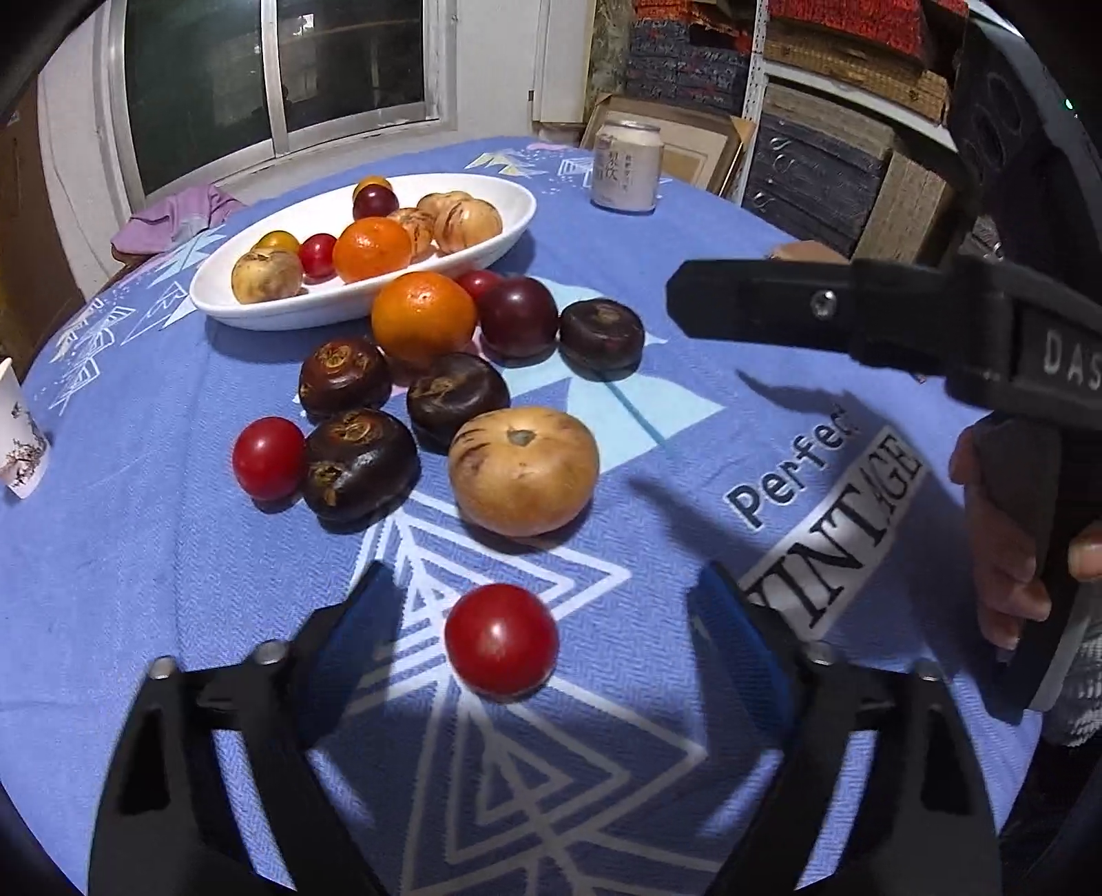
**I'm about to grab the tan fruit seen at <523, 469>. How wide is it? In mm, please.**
~45 millimetres

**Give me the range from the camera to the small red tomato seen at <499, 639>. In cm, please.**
~9.2 centimetres

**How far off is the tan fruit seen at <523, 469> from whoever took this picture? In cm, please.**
~11.6 centimetres

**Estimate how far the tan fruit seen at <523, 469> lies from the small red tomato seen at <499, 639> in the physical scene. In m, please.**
~0.046 metres

